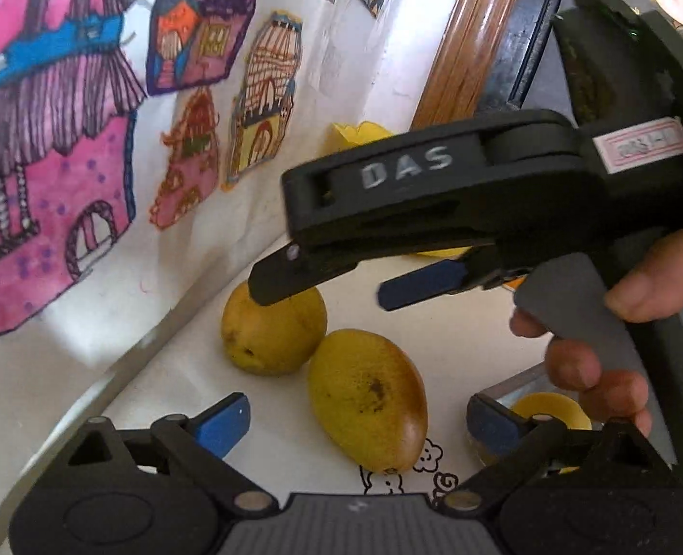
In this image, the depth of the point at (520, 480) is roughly 5.8 cm.
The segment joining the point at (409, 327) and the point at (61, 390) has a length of 22.8 cm.
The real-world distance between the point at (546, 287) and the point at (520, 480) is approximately 6.6 cm.
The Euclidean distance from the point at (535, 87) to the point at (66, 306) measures 75.0 cm.
